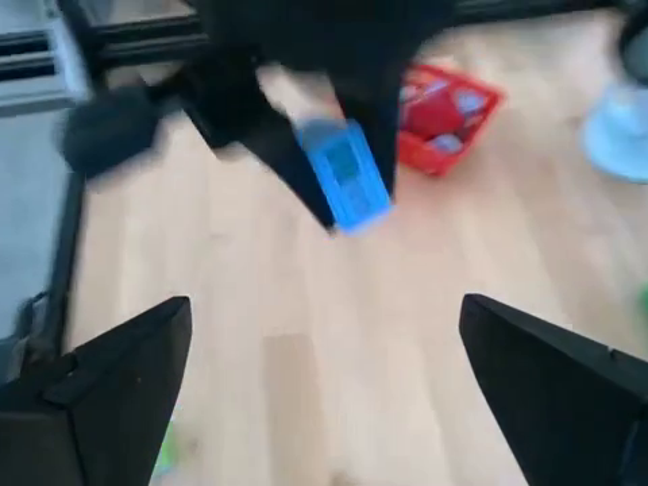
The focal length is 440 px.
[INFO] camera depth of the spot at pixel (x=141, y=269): 0.442 meters.
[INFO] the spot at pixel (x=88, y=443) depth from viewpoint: 0.061 meters.
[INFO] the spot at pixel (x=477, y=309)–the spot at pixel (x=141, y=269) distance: 0.408 meters.
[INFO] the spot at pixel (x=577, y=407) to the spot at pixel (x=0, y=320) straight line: 1.594 meters.
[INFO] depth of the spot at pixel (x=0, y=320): 1.265 meters.
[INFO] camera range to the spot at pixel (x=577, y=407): 0.073 meters.
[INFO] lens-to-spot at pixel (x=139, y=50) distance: 0.583 meters.
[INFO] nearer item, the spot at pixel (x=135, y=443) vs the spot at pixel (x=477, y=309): The spot at pixel (x=135, y=443).
